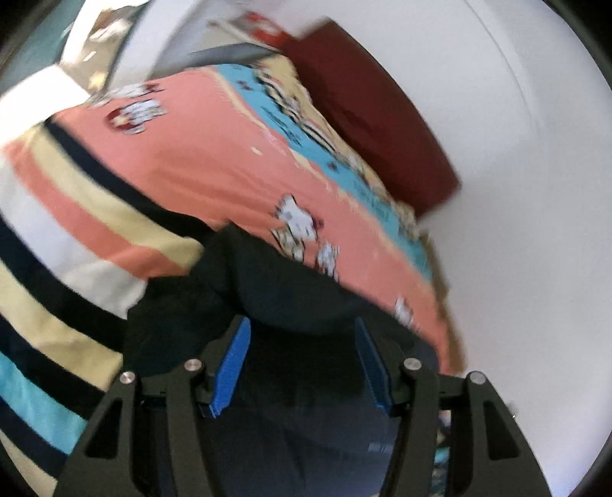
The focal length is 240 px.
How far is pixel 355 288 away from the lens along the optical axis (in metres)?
0.601

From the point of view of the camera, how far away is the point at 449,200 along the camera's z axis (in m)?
1.490

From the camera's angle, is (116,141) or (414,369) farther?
(116,141)

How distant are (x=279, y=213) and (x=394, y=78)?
1.320 m

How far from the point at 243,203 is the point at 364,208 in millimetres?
676

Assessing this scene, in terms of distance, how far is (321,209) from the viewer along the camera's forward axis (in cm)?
65.9

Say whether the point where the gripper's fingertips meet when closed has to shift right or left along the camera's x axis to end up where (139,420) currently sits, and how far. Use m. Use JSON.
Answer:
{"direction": "left", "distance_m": 0.052}

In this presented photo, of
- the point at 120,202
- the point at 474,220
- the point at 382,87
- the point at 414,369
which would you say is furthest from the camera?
the point at 474,220

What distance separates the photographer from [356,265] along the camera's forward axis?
26.23 inches

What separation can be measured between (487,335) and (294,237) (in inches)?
40.53

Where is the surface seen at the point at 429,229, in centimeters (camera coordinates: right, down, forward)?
(91.4, -20.2, 151.6)

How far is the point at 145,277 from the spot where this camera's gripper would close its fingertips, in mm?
206

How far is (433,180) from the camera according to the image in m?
1.379

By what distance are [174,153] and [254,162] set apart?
0.686 feet

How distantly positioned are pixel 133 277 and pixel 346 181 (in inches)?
35.52

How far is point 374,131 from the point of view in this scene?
47.64 inches

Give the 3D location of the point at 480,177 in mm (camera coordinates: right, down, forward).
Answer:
(1340, -601, 1326)

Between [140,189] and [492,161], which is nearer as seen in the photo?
[140,189]

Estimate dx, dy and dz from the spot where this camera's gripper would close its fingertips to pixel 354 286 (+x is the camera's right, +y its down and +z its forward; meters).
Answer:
(0.135, 0.040, 0.472)

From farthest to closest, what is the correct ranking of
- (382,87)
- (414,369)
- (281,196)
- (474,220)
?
(474,220) > (382,87) > (281,196) > (414,369)

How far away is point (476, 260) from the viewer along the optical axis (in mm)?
1084

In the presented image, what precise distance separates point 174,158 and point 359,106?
1.181 m

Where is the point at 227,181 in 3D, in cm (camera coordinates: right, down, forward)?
(-14.2, -14.3, 40.8)

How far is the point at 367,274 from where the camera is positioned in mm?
694

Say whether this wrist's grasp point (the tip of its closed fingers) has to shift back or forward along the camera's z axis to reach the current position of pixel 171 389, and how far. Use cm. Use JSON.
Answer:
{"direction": "back", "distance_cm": 7.0}

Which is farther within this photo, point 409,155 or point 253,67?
point 409,155

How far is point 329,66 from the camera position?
0.982m
